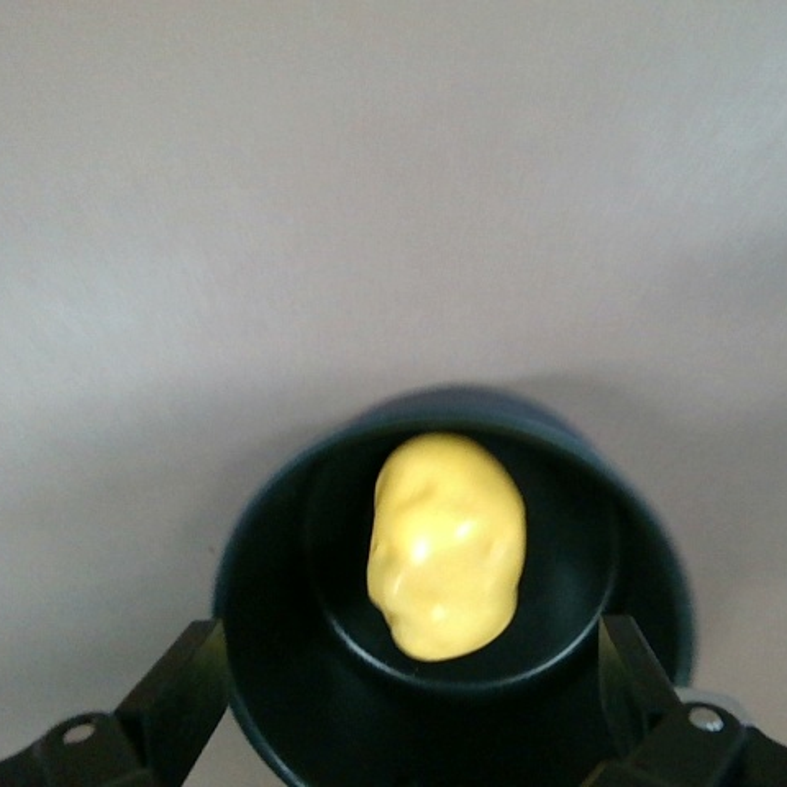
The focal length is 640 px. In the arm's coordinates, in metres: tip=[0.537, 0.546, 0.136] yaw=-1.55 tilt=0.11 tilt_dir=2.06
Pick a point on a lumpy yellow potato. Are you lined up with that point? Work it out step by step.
Lumpy yellow potato: pixel (445, 564)
Going straight down, the gripper lands at: (443, 523)
Gap right in the picture ≈ 0.001 m
Gap up in the picture ≈ -0.016 m
Picture right, in the arm's axes = (cos(yaw), sin(yaw)) = (cos(-1.55), sin(-1.55)) = (0.021, -1.000)
Picture up, in the arm's axes = (-sin(yaw), cos(yaw)) = (1.000, 0.021)
Move = gap right · picture right + gap up · picture up = 0.001 · (0.021, -1.000) + (-0.016) · (1.000, 0.021) = (-0.016, -0.001) m
Target = tip + move = (0.537, 0.546) + (-0.016, -0.001) = (0.521, 0.545) m
Distance to move = √((-0.016)² + (-0.001)²) = 0.016 m
Lined up (within 0.02 m)? 0.016 < 0.02, so yes
